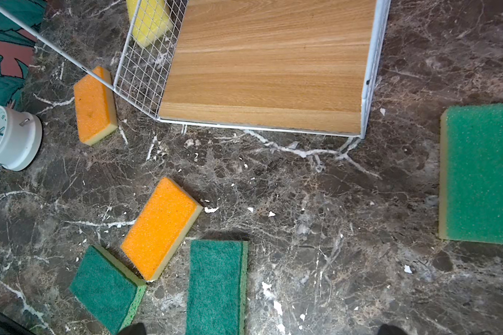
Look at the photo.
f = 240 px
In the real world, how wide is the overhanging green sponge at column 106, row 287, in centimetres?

8.0

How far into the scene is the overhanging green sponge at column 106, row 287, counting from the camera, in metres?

0.345

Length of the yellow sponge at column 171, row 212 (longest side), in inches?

4.7

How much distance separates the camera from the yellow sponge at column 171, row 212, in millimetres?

327

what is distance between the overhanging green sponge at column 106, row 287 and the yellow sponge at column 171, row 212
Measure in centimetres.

14.2

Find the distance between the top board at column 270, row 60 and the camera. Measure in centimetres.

31.8

